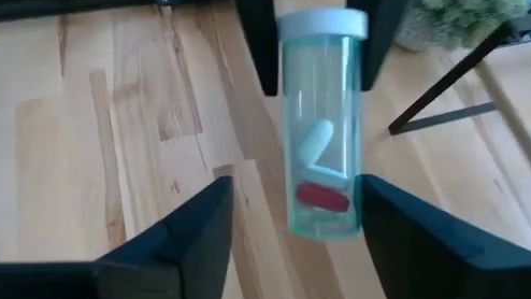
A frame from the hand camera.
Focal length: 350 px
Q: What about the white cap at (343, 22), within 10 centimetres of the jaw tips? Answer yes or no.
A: Yes
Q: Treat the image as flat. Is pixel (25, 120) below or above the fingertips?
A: Above
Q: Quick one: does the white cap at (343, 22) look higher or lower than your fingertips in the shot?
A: Higher
